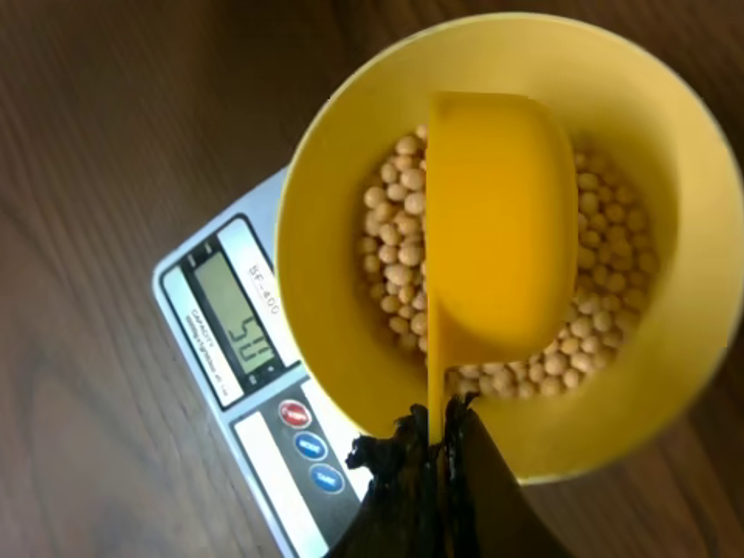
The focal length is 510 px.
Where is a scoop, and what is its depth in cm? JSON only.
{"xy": [499, 203], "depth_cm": 9.2}
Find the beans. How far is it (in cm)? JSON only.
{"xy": [608, 312], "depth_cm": 15.5}
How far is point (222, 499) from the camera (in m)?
0.230
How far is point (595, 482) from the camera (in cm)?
19.7
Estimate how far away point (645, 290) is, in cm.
15.2
